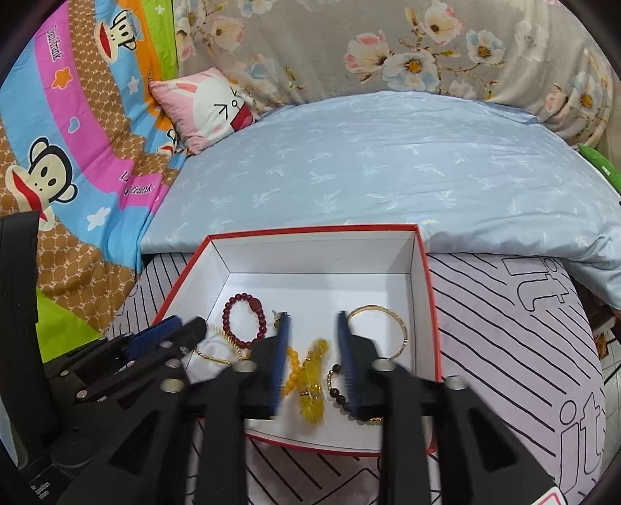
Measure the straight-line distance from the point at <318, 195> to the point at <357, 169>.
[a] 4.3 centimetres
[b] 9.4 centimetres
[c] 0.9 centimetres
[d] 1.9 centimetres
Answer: [b] 9.4 centimetres
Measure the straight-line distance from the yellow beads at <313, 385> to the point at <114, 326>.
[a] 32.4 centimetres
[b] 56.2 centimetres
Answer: [a] 32.4 centimetres
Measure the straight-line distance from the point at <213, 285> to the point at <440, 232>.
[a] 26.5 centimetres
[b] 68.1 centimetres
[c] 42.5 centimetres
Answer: [a] 26.5 centimetres
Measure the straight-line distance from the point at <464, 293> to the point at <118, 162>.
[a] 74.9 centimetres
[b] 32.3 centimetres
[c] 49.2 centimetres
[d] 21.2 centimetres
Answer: [a] 74.9 centimetres
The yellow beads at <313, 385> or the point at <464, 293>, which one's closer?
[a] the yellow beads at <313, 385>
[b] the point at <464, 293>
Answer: [a] the yellow beads at <313, 385>
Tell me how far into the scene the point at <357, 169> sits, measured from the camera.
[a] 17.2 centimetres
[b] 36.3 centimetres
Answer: [b] 36.3 centimetres
